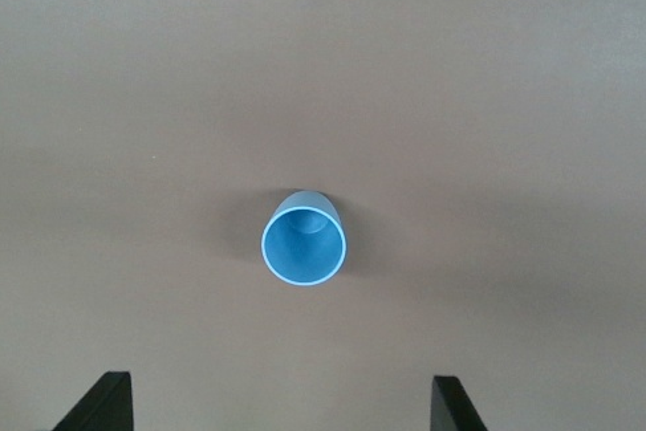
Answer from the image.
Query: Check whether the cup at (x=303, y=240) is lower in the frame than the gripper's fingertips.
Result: No.
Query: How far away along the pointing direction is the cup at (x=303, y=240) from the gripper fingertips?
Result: The cup at (x=303, y=240) is 39.9 centimetres ahead.
